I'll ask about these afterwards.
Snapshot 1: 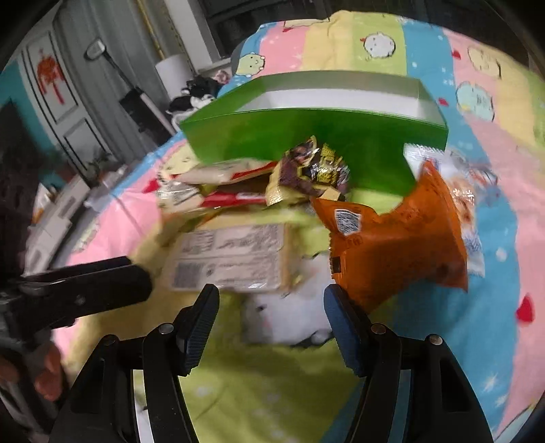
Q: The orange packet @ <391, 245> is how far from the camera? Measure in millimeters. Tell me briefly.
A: Approximately 82 mm.
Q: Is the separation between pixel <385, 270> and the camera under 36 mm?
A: no
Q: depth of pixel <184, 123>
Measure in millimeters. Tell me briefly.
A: Around 205 mm.
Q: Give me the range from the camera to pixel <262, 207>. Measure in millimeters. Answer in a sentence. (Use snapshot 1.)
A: It's roughly 188 mm from the lens.
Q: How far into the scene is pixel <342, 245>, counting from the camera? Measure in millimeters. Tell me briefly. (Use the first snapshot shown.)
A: Looks like 97 mm.
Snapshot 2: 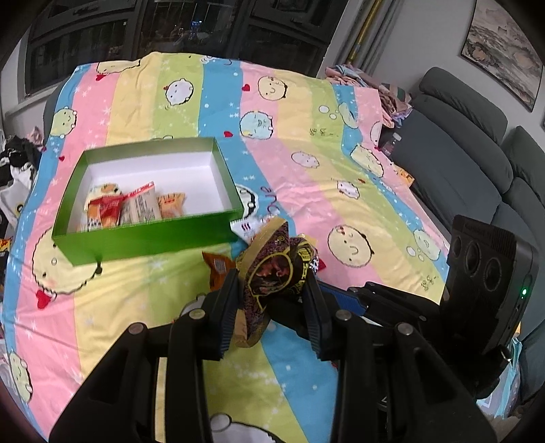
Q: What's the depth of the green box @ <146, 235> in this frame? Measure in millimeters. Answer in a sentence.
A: It's 221 mm away.
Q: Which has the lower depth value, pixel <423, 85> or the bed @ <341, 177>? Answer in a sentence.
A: The nearer one is the bed @ <341, 177>.
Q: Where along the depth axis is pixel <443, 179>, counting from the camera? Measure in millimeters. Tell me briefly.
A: Roughly 650 mm from the viewpoint.
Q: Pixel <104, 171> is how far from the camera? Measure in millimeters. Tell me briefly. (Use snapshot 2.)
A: About 298 mm from the camera.
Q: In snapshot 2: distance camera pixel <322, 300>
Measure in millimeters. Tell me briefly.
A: Somewhere near 88 mm.
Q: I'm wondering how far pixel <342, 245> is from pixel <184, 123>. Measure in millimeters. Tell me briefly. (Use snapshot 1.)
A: About 218 mm.
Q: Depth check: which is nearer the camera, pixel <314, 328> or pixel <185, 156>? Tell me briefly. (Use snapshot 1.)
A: Pixel <314, 328>, by the look of it.
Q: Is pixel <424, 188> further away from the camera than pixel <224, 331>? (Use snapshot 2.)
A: yes
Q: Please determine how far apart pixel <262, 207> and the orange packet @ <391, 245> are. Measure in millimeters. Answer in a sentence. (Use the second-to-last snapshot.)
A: My estimate is 125 mm.
